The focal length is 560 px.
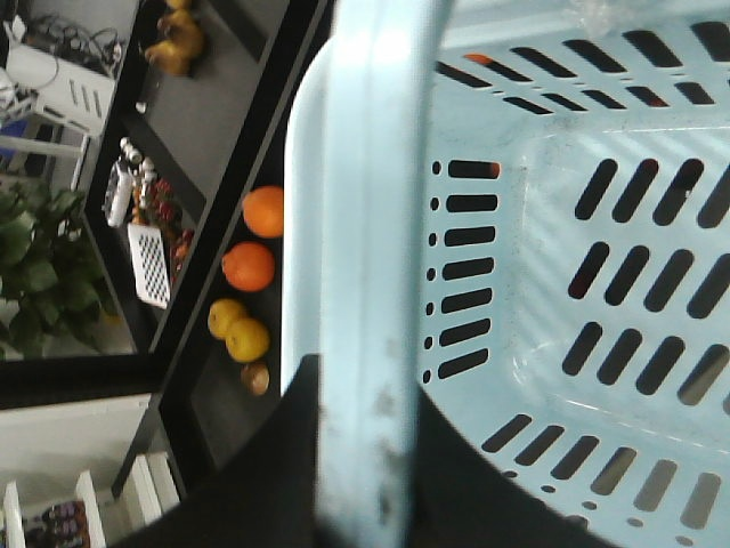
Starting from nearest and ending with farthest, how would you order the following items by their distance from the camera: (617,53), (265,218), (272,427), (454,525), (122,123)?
1. (454,525)
2. (272,427)
3. (617,53)
4. (265,218)
5. (122,123)

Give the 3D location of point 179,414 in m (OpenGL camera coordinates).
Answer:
(-0.392, -0.372, -1.282)

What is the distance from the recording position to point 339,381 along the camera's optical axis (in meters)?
0.077

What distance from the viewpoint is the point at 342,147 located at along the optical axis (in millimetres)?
78

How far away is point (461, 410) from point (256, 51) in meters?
0.969

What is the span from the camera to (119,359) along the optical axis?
1252 millimetres

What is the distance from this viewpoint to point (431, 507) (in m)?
0.066

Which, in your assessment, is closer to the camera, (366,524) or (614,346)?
(366,524)

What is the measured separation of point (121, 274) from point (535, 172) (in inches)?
58.77

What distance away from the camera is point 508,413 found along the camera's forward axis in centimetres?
30.4

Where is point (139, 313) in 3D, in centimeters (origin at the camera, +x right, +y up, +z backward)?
(-56.2, -16.6, -149.2)

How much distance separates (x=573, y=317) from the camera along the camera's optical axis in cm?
29.9

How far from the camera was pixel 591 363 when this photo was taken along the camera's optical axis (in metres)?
0.296

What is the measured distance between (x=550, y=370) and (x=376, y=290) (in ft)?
0.863

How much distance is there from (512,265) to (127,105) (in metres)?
1.574

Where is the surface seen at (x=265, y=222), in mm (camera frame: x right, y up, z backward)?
(-152, 49, -972)

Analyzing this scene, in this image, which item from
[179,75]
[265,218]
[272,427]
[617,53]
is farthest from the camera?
[179,75]

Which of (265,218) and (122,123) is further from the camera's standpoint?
(122,123)

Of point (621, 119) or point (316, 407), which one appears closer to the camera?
point (316, 407)

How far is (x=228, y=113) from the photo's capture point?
1.236 metres

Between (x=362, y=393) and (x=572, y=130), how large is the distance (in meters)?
0.245

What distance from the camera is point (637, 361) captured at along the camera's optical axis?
0.921 feet

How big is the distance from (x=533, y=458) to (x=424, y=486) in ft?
0.773
